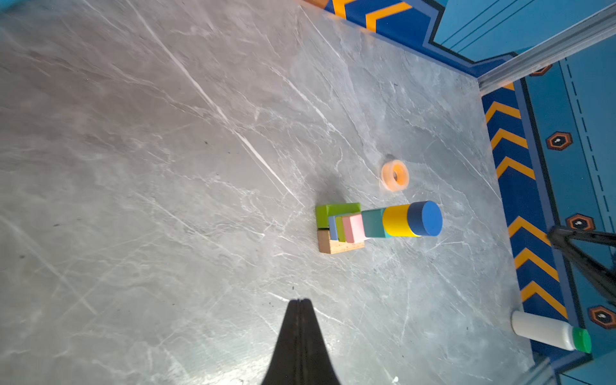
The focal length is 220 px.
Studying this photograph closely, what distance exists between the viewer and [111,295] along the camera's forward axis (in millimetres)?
204

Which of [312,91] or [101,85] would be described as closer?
[101,85]

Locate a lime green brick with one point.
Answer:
(336,210)

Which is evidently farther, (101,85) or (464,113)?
(464,113)

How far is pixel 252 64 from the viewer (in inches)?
12.16

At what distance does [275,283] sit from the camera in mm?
275

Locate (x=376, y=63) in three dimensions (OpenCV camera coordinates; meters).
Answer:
(0.154, -0.236, 0.435)

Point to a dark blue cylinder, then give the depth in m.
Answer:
(427,218), 0.192 m

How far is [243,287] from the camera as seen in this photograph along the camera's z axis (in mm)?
258

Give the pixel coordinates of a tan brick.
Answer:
(340, 245)

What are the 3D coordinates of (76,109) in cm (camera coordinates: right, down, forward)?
(-22.2, -7.4, 21.4)

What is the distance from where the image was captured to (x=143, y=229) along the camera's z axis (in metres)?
0.223

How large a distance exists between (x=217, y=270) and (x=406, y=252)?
0.322 metres

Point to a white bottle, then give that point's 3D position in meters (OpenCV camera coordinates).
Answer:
(549, 329), at (0.532, 0.280, 0.459)

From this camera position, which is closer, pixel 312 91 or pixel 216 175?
pixel 216 175

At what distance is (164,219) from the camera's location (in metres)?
0.233

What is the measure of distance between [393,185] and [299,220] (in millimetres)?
188

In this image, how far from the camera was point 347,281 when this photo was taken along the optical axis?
0.323 meters

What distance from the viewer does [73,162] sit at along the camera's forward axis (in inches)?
8.15

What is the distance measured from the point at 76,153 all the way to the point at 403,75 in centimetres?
55.0

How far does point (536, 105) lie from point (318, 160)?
694 mm
